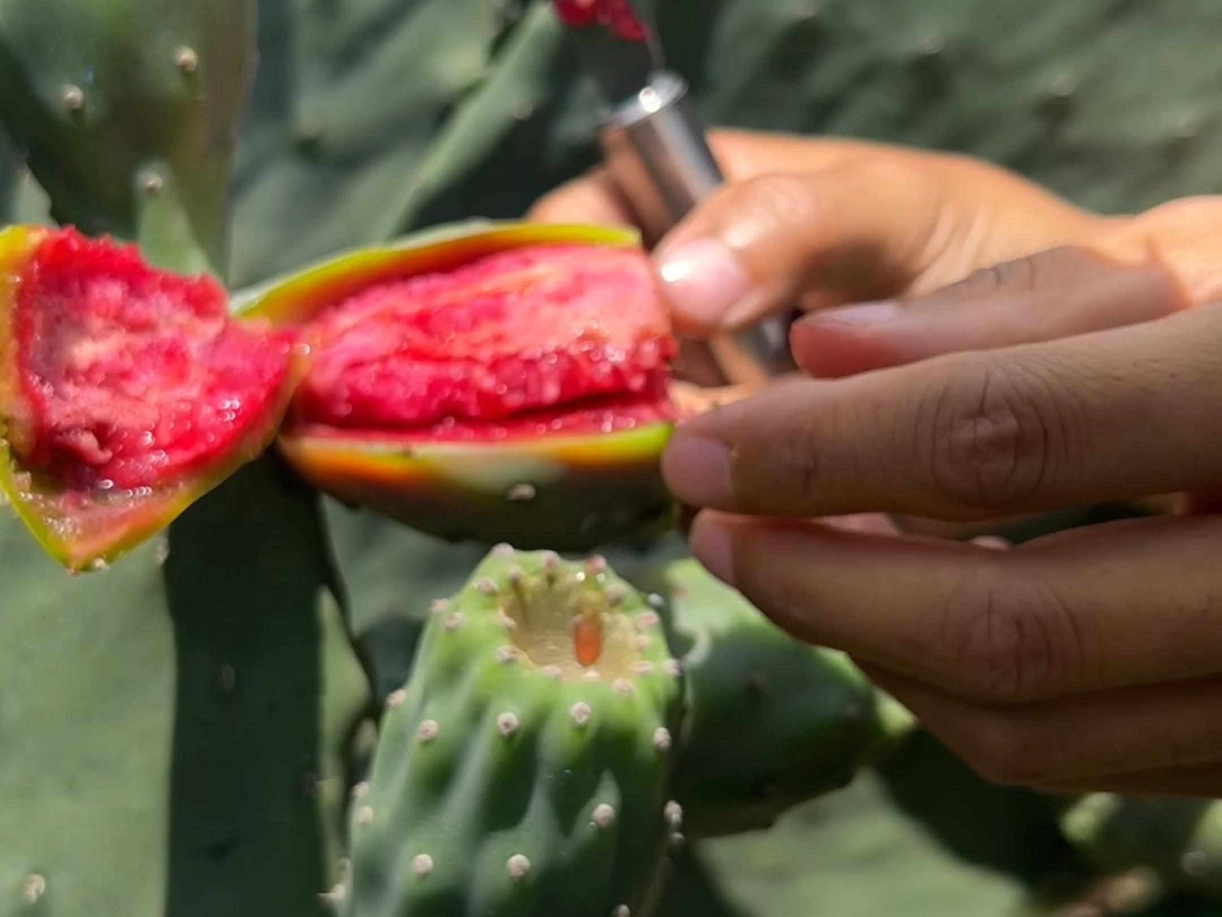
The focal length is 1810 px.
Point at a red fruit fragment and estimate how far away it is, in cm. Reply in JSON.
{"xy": [497, 347], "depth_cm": 25.7}
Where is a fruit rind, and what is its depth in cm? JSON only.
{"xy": [472, 471], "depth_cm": 24.1}
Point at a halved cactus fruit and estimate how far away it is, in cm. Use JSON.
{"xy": [485, 383], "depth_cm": 25.2}
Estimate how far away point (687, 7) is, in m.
0.36
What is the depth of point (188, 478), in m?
0.23
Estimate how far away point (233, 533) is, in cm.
25.2
